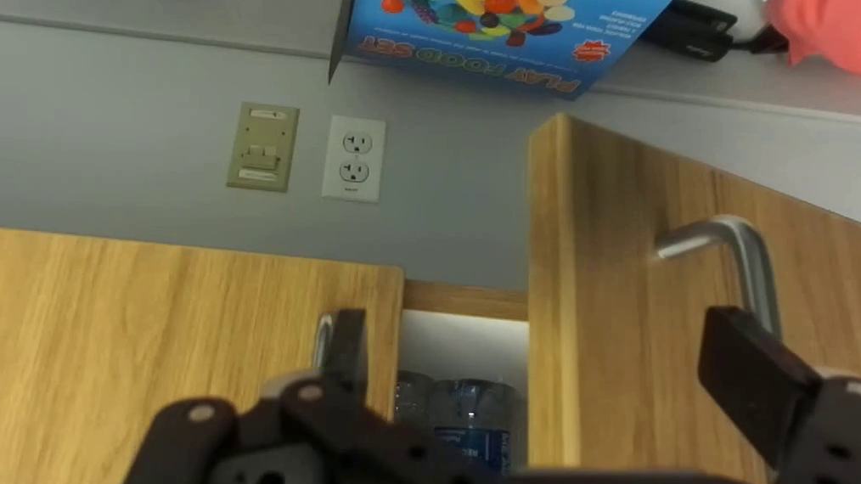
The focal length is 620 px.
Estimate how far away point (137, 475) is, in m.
0.09
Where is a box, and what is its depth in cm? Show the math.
Location: (522, 16)
Edges: (339, 22), (650, 22)
Span in the image = 650 - 339 = 311 px
Actual span: about 30.0 cm
Depth = focal length * actual span / span in the image = 620 * 30.0 / 311 = 59.8 cm
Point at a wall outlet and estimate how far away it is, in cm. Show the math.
Location: (352, 160)
Edges: (326, 155), (382, 162)
Span in the image = sqrt((382 - 326)^2 + (162 - 155)^2) = 56 px
Actual span: about 6.7 cm
Depth = focal length * actual span / span in the image = 620 * 6.7 / 56 = 74.2 cm
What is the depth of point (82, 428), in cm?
28.6
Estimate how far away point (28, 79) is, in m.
0.75
